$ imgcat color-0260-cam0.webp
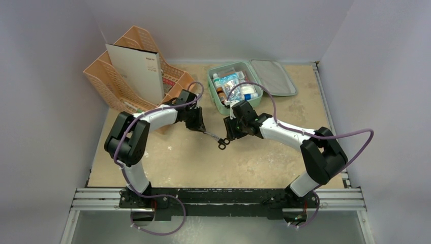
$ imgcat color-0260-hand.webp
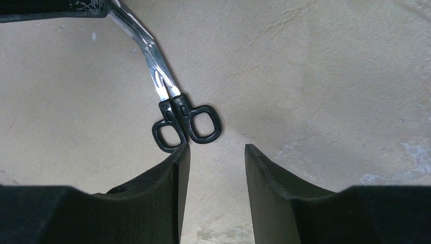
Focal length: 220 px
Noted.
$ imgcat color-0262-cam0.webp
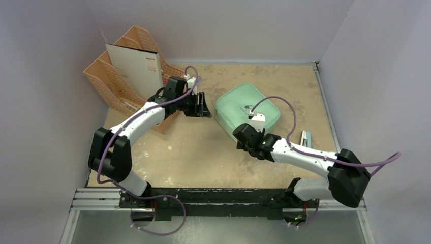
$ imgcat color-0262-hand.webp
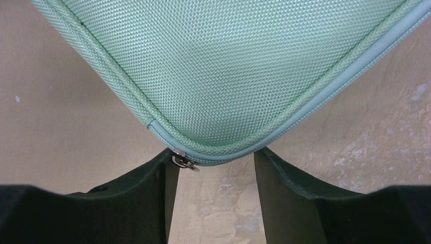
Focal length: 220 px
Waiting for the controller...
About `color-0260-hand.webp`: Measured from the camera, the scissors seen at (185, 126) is 7.6 inches away.
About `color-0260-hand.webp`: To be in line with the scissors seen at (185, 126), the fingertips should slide 1.1 inches to the left.
